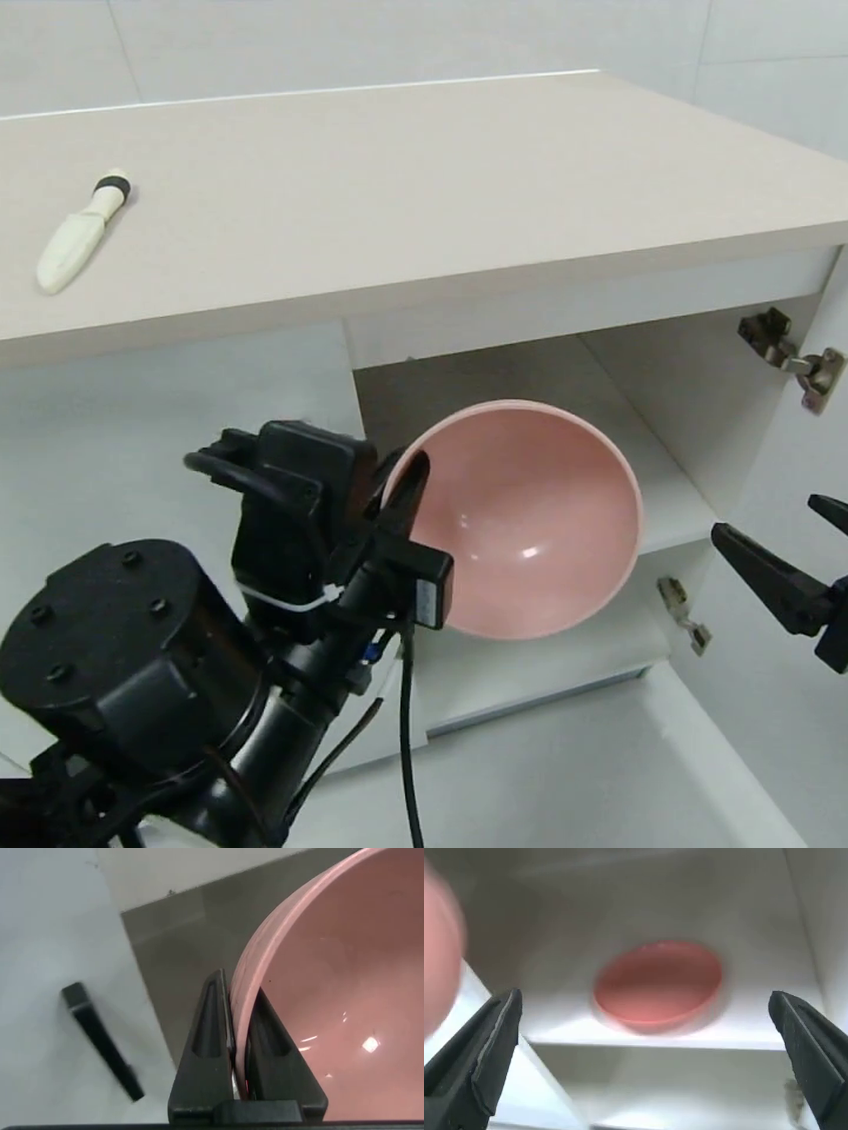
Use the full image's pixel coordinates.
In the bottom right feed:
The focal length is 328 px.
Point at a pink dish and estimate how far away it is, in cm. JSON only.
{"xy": [658, 983], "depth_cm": 44.2}
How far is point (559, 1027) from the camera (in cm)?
44.7
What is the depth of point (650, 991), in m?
0.434
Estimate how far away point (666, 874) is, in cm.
66.7
